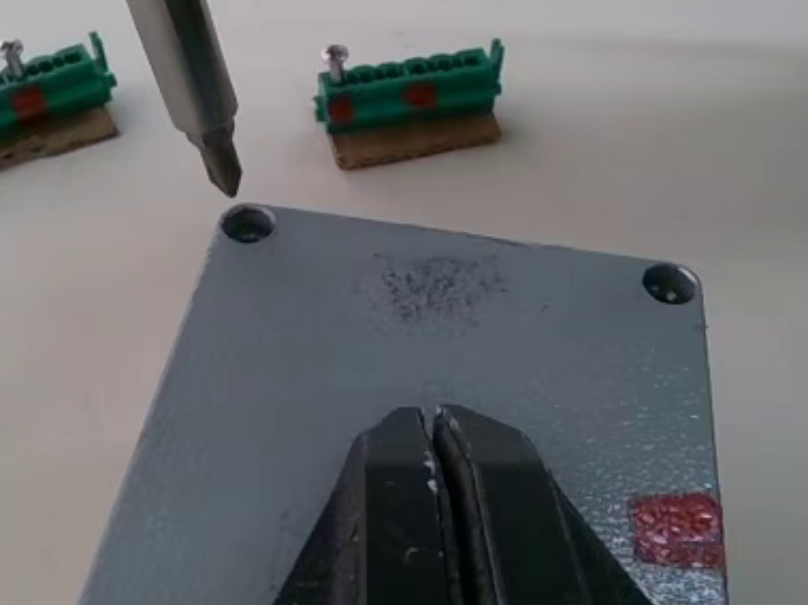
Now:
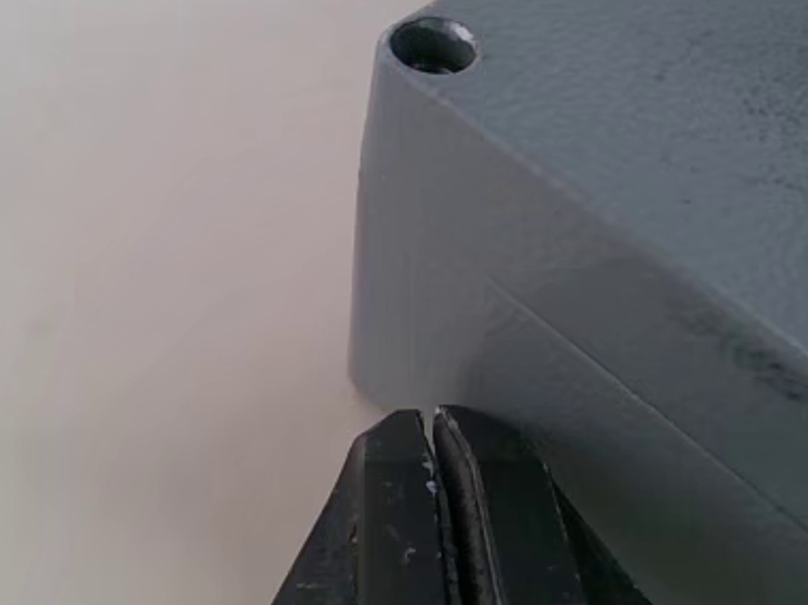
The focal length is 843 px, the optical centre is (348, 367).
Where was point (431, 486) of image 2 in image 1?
on the gripper
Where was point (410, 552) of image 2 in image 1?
on the gripper
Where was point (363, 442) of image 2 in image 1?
on the gripper
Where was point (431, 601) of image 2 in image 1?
on the gripper
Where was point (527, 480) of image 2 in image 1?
on the gripper
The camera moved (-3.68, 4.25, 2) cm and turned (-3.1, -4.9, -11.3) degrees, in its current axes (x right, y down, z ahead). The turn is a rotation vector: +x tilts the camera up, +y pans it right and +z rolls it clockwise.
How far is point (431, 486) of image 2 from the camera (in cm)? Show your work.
Same point in image 1: it moves with the camera, so can't triangulate
Depth by eye ≈ 7.5 cm
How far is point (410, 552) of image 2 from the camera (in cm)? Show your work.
Same point in image 1: it moves with the camera, so can't triangulate
Depth by eye ≈ 6.7 cm
